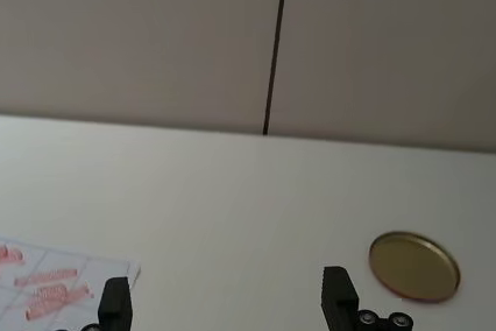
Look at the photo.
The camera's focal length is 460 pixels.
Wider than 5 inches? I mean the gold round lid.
no
